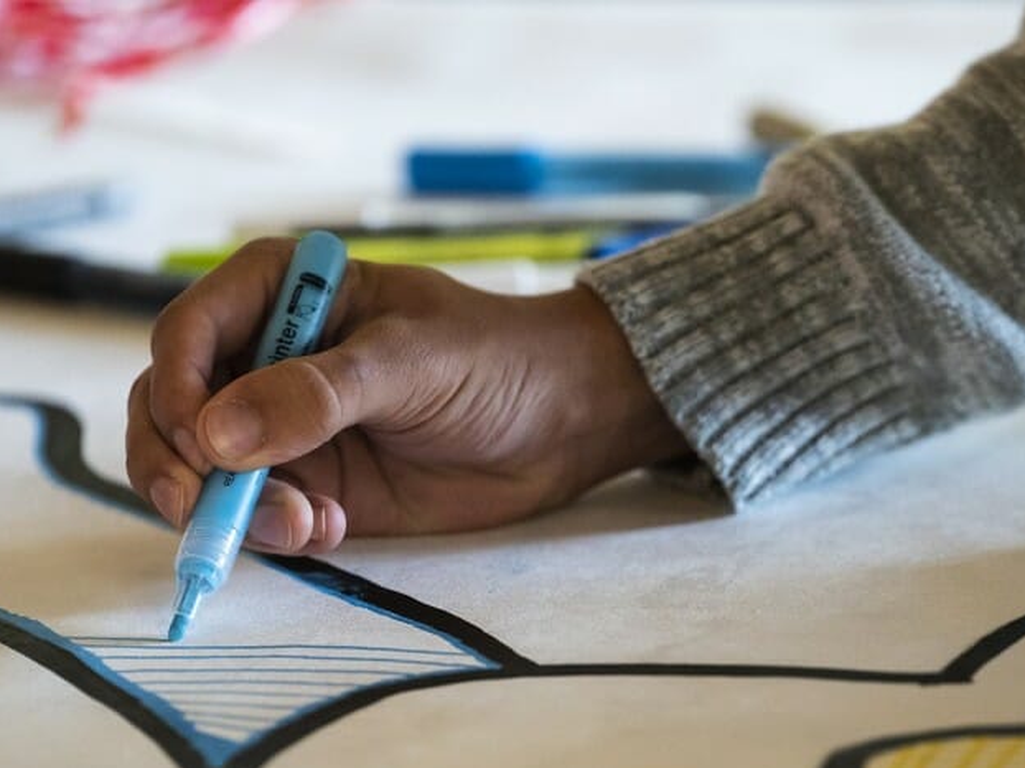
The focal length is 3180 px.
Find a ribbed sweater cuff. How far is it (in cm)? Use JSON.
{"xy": [758, 346], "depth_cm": 95.2}
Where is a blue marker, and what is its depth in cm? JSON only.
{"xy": [248, 485], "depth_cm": 87.9}
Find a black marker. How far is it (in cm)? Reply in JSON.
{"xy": [63, 277], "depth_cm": 117.3}
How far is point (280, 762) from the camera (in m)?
0.79
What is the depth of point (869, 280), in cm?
95.0
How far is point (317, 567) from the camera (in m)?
0.92
